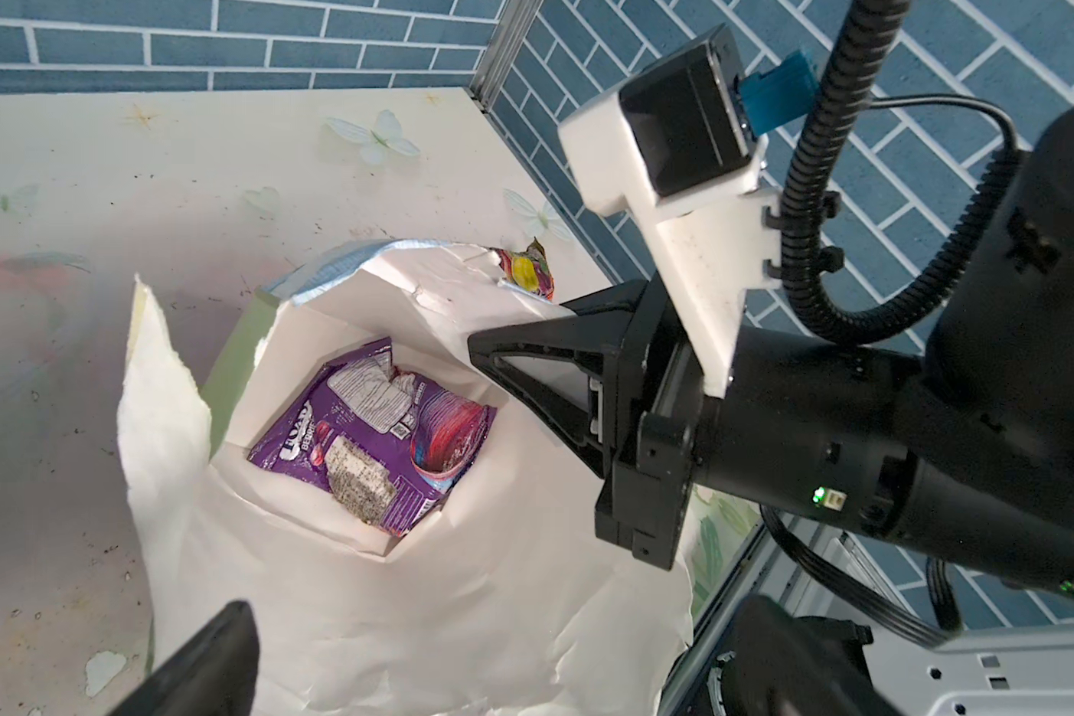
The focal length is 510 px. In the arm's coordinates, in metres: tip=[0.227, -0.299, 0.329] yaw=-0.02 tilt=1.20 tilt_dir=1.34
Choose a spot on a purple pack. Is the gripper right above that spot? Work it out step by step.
Purple pack: pixel (373, 435)
Where the gripper would land: (254, 712)
Gap right in the image ≈ 0.028 m
Gap up in the image ≈ 0.142 m
Image right, in the arm's axes = (cos(yaw), sin(yaw)) = (cos(-0.02), sin(-0.02)) = (1.000, -0.020)
Image up, in the arm's axes = (-sin(yaw), cos(yaw)) = (0.020, 1.000)
Move = gap right · image right + gap up · image up = 0.028 · (1.000, -0.020) + 0.142 · (0.020, 1.000) = (0.031, 0.141) m
New position = tip + move = (0.227, -0.299) + (0.031, 0.141) = (0.258, -0.158) m
Length of the move = √(0.031² + 0.141²) = 0.144 m
Lined up (within 0.02 m)? 0.144 ≥ 0.02, so no
